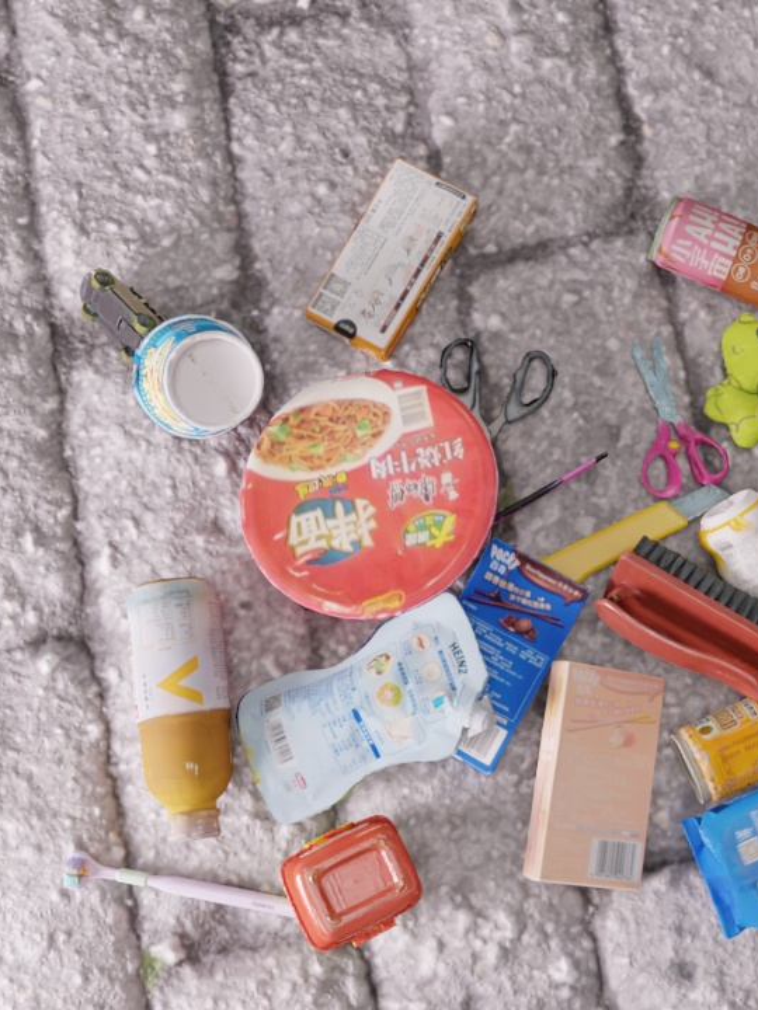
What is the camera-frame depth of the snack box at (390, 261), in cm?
103.2
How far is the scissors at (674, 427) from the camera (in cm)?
101.3
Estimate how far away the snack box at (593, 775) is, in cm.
93.9
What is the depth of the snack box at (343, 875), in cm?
90.9
